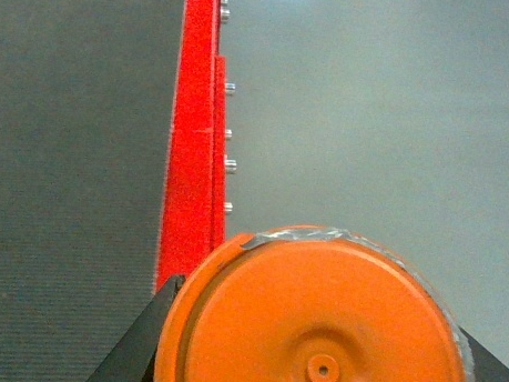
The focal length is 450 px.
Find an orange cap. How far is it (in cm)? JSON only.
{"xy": [304, 339], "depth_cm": 6.3}
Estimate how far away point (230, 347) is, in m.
0.063
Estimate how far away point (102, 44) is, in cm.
38.9
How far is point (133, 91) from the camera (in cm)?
35.2
